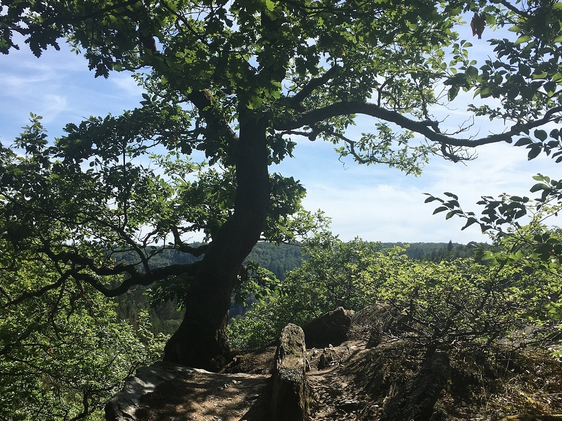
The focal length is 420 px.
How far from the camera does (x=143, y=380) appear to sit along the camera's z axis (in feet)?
21.4

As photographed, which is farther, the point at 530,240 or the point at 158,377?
the point at 158,377

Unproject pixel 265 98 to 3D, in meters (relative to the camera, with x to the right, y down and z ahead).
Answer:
(-0.27, -1.94, 7.28)

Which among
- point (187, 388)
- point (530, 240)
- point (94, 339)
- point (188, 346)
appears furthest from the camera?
point (94, 339)

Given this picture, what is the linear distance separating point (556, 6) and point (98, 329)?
13731 mm

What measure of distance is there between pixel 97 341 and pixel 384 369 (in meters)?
11.3

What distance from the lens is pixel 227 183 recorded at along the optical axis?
442 inches

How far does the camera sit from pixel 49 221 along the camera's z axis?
10.8 metres

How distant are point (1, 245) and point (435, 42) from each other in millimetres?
12968

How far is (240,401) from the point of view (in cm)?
644

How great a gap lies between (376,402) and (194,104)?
7.64 m

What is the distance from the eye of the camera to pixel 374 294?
7401 mm

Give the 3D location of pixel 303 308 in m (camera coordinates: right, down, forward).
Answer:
(1.09, 4.71, 20.11)

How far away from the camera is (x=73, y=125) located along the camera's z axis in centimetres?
1043

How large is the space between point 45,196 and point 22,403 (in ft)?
25.9

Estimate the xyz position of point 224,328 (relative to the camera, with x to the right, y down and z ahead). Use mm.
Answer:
(-1246, 2642, 9486)

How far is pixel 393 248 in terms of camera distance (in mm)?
20234

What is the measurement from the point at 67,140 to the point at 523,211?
402 inches

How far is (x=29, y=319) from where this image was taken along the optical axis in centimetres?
1451

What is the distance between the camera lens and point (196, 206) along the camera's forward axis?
11.8 m

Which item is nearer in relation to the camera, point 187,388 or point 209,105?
point 187,388

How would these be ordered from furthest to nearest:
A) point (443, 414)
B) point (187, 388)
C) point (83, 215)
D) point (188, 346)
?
point (83, 215), point (188, 346), point (187, 388), point (443, 414)

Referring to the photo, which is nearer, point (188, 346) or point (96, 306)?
point (188, 346)
